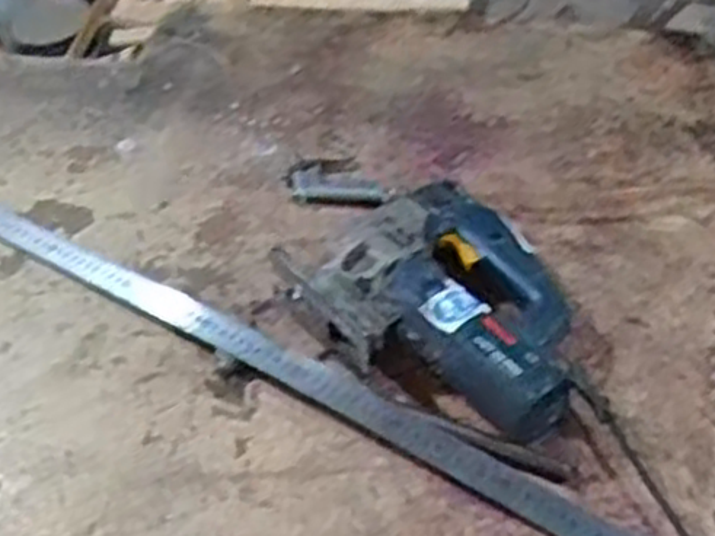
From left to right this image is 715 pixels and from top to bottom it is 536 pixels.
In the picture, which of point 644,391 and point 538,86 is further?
point 538,86

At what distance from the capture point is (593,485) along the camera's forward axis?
76.4 cm

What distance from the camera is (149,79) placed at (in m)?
1.137

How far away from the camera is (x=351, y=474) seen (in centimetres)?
79.6

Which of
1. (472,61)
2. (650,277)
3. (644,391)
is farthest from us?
(472,61)

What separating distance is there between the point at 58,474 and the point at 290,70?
51.9 cm

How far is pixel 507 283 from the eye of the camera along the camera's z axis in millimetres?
862

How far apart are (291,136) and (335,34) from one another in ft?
0.561

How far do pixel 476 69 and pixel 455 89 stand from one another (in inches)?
1.64

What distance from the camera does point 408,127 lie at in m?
1.047

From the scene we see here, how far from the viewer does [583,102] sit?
1064 millimetres

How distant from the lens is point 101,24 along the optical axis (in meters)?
2.204

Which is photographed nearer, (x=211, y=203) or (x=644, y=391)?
(x=644, y=391)

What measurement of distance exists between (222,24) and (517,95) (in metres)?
0.363

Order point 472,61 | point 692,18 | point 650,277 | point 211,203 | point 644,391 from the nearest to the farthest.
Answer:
point 644,391
point 650,277
point 211,203
point 472,61
point 692,18

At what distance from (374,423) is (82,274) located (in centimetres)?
32.2

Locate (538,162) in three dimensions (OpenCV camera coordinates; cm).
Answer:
(18.1, -10.6, 100.2)

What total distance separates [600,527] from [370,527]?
0.172 metres

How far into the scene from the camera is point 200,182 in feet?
3.357

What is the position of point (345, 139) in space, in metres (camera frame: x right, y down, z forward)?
(-0.012, -0.134, 1.047)

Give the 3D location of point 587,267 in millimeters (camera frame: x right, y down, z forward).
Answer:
(208, -1, 901)

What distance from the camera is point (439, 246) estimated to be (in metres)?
0.899
